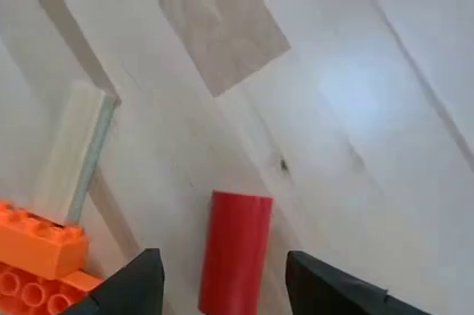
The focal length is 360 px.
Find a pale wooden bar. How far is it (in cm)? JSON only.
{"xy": [78, 141], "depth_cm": 19.7}
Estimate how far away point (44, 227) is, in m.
0.19
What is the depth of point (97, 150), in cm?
20.3
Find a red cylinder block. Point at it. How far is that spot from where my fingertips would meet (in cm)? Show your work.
Where the fingertips would meet: at (227, 263), depth ≈ 10.9 cm
Red cylinder block: at (234, 256), depth ≈ 16.4 cm
Forward = object depth - fingertip depth = 16.4 - 10.9 = 5.5 cm
Right of the fingertips ≈ 0.9 cm
Down from the fingertips ≈ 0.6 cm
Total distance = sqrt(forward^2 + right^2 + down^2) = sqrt(5.5^2 + 0.9^2 + 0.6^2) = 5.6 cm
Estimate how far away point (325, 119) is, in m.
0.18
